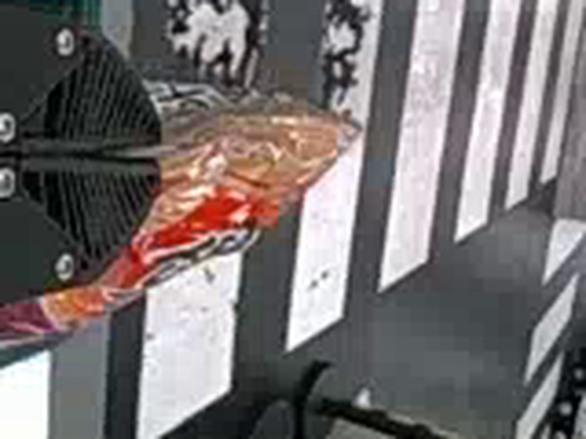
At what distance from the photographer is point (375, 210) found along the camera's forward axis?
3130 millimetres

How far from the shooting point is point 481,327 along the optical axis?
16.677ft

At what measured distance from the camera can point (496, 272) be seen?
5079 millimetres

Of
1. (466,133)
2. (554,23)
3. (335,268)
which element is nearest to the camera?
(335,268)

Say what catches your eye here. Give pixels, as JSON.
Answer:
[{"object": "crinkled bag", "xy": [228, 184]}]

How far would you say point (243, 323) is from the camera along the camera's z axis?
2.469 m

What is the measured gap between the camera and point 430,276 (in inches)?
155.12

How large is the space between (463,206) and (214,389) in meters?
2.116

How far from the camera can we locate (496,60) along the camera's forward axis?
13.295ft

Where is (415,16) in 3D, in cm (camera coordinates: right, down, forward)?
(47.9, -79.3, 301.6)

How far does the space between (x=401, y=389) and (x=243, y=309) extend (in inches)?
67.55

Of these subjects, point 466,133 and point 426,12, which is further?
point 466,133

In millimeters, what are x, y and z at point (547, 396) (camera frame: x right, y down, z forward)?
(2727, 1905, 8360)

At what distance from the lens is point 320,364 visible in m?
3.005

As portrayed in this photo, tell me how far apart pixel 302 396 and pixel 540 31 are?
2.952 m

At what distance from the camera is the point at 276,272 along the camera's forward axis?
256.9 centimetres

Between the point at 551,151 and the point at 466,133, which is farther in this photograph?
the point at 551,151

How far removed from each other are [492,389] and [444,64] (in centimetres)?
317.7
